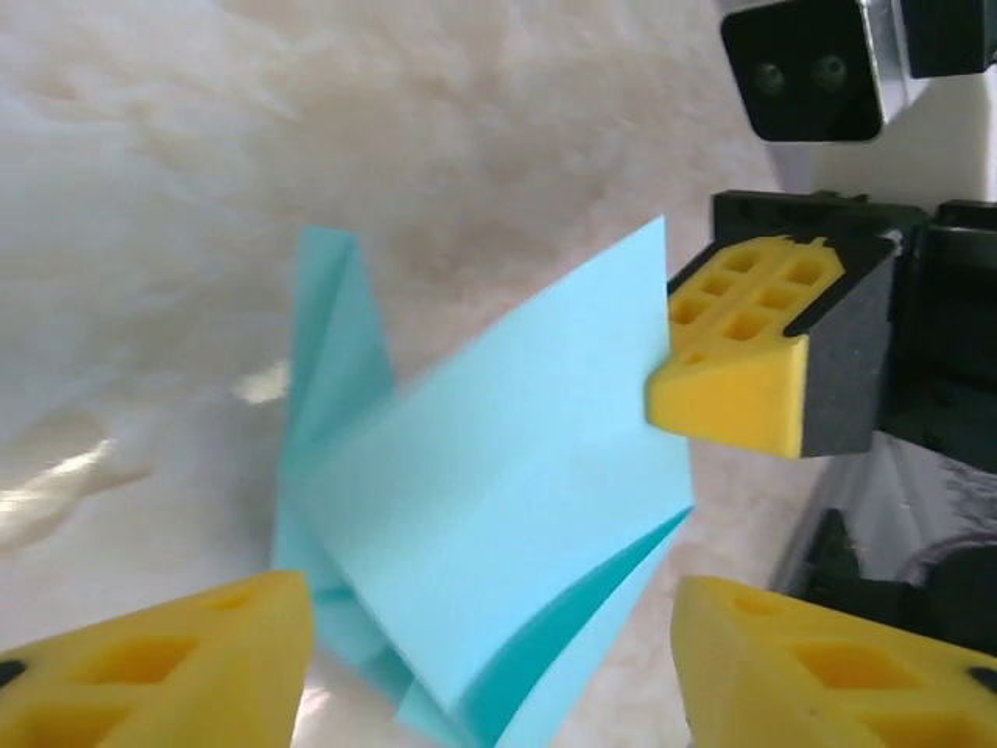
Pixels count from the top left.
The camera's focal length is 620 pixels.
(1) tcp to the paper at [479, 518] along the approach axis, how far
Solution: around 0.035 m
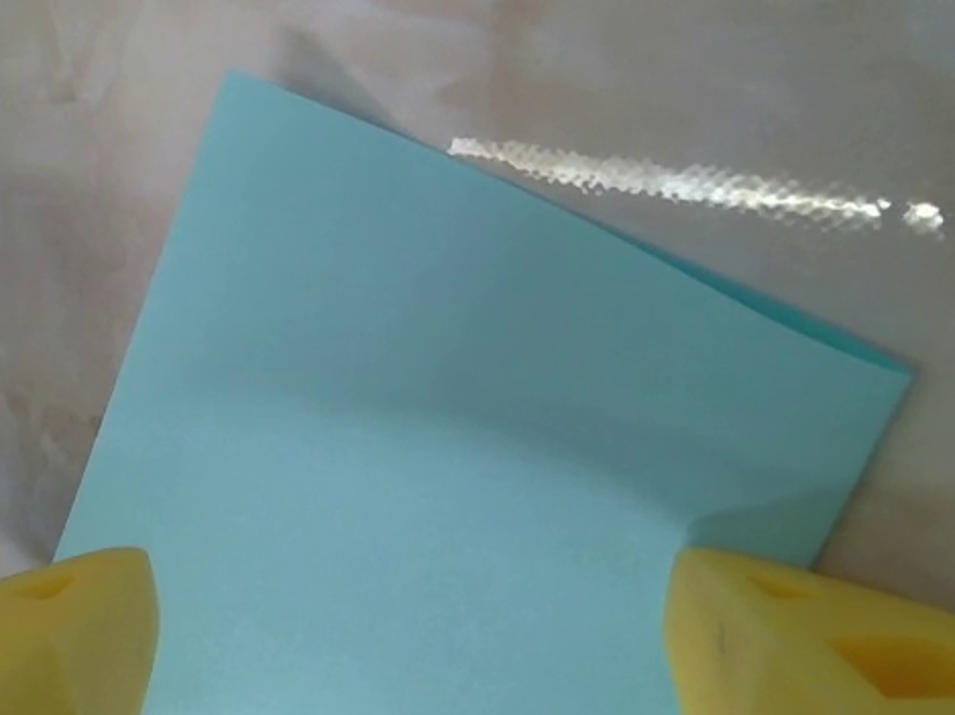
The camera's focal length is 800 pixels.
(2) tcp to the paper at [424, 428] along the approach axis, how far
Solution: around 0.021 m
